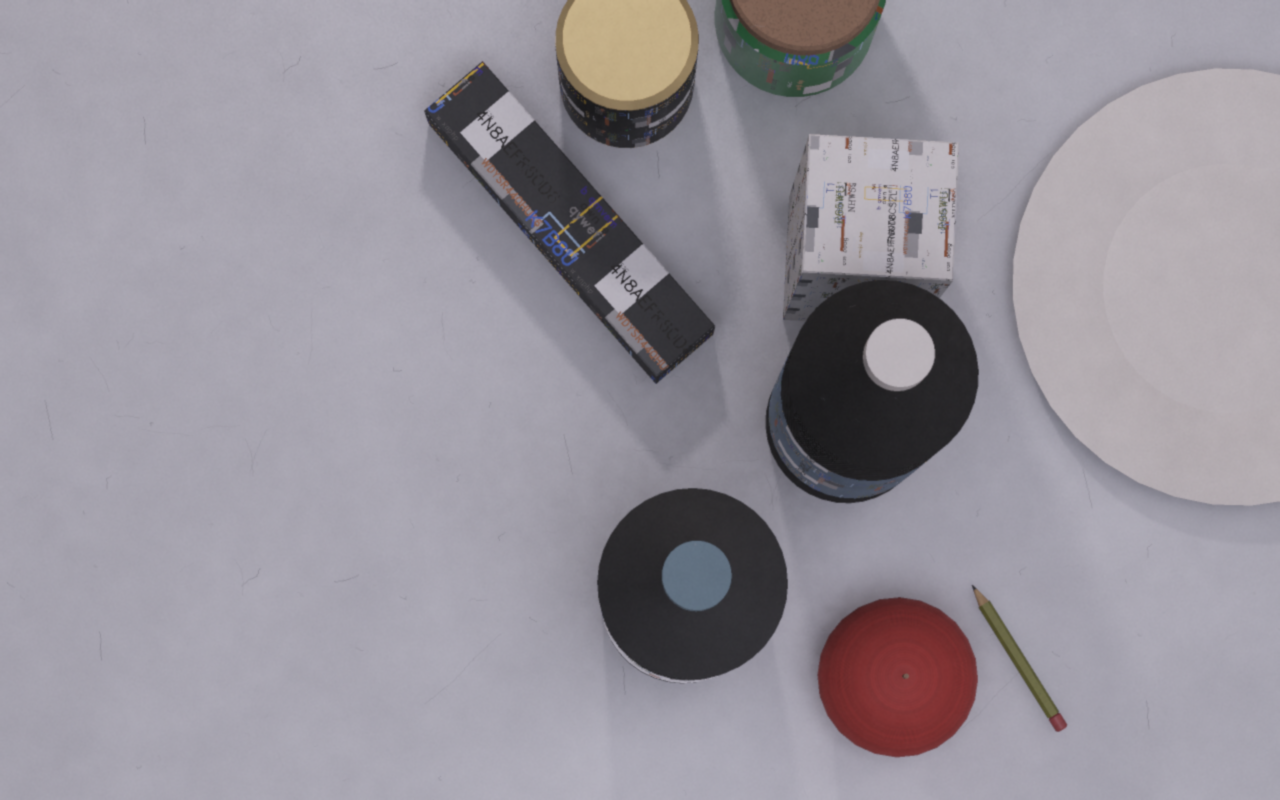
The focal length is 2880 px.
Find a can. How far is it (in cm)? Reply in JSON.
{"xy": [626, 67], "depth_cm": 147.8}
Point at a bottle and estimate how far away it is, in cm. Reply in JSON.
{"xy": [870, 391], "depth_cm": 128.8}
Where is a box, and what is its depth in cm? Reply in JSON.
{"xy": [869, 217], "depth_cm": 140.5}
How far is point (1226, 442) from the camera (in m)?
1.56
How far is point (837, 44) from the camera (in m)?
1.49
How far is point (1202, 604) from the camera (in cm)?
156.0
